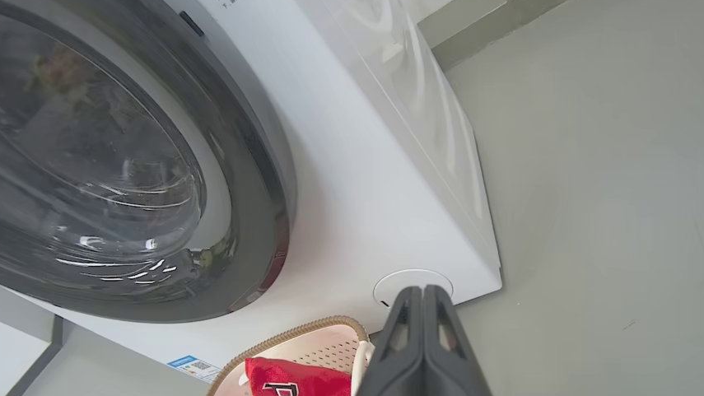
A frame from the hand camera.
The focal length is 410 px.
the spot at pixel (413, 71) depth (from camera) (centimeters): 51.1
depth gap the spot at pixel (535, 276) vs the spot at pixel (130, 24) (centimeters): 20.5
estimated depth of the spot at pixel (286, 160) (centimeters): 36.2
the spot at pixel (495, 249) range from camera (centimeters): 51.2
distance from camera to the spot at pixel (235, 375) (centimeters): 57.0
